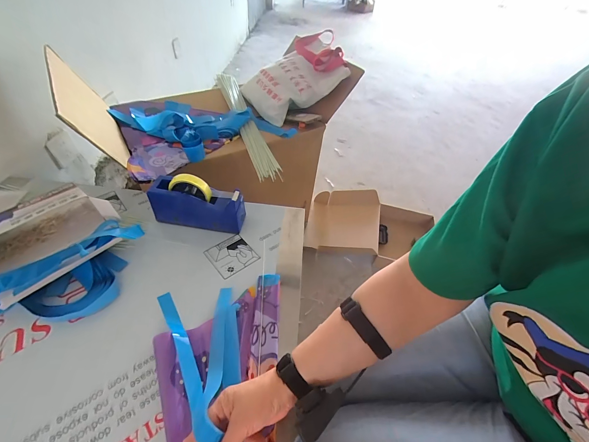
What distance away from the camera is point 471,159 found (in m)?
1.585

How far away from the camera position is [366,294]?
0.356 metres

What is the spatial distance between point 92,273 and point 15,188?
37.0cm

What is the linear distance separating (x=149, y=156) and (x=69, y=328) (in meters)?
0.452

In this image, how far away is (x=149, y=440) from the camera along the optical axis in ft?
1.257

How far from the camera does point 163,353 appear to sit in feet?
1.474

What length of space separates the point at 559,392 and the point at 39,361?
2.214 feet

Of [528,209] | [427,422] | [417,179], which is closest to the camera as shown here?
[528,209]

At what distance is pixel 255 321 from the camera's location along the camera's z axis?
497 millimetres

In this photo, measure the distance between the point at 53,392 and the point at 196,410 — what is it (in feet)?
0.774

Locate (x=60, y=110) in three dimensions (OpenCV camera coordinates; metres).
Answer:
(-0.440, -0.209, 0.504)

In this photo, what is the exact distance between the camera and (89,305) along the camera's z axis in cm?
48.6

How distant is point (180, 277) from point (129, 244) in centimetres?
15.3

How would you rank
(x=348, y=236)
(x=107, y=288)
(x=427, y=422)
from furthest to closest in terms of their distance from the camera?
(x=348, y=236) > (x=107, y=288) > (x=427, y=422)

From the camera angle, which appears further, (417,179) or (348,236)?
(417,179)

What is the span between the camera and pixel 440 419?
37.3 centimetres

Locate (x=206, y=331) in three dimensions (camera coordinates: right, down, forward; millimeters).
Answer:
(-157, 197, 477)

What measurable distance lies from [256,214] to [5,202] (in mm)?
601

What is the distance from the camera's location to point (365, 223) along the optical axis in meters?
1.252

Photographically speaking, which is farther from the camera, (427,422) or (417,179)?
(417,179)

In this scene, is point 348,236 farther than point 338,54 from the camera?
Yes

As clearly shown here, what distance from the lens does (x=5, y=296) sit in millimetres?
459

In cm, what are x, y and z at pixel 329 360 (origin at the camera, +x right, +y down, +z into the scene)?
(4.6, 18.2, 34.8)
